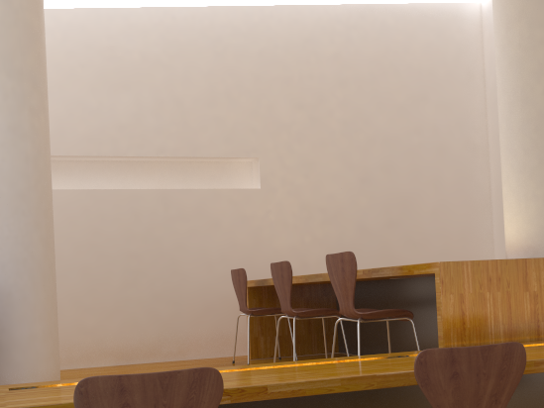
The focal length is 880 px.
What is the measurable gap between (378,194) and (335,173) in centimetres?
43

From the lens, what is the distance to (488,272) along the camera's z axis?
3852mm

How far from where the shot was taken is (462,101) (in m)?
8.09

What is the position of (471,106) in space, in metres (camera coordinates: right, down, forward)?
(1.85, -0.91, 8.11)

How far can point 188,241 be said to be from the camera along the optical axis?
7.19 metres

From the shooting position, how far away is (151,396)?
2303mm

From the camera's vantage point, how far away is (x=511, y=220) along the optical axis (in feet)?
15.2

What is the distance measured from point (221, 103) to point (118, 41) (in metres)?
0.94

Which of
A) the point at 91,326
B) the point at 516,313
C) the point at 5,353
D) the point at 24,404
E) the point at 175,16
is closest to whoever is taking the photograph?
the point at 24,404

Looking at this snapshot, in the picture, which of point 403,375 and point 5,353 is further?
point 5,353

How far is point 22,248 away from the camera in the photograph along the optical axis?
4.98m

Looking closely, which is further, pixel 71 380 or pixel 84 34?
pixel 84 34

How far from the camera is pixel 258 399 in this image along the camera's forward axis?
106 inches

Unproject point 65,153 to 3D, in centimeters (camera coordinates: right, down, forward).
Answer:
(-158, -38, 699)

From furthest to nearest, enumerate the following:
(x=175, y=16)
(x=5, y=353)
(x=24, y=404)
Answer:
(x=175, y=16)
(x=5, y=353)
(x=24, y=404)

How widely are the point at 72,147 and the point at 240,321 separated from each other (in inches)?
74.9

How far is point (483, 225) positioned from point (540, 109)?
3.57 meters

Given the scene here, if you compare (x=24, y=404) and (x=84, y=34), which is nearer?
(x=24, y=404)

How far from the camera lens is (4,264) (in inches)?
195

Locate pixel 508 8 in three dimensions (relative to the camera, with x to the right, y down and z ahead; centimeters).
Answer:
(126, -104, 469)

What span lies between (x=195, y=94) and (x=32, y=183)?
2.52 m

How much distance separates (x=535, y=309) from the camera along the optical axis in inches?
154

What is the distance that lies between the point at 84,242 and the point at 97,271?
249mm
